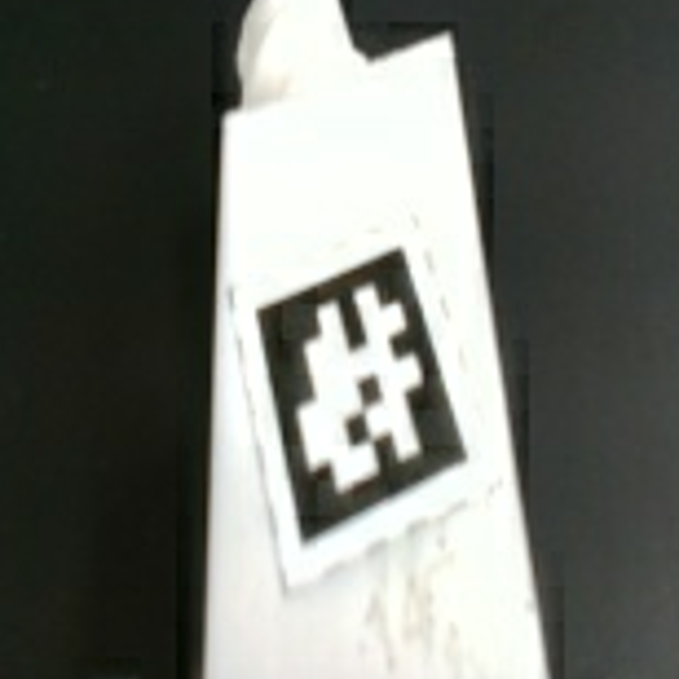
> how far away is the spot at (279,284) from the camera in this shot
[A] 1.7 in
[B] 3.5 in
[B]
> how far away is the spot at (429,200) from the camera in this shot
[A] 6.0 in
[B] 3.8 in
[B]
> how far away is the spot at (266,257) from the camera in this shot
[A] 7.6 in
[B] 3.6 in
[B]
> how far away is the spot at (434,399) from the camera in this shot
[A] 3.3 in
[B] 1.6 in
[A]
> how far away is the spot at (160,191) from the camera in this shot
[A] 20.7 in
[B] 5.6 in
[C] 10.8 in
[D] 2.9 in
[B]
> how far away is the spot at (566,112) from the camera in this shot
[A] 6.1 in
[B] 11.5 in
[A]
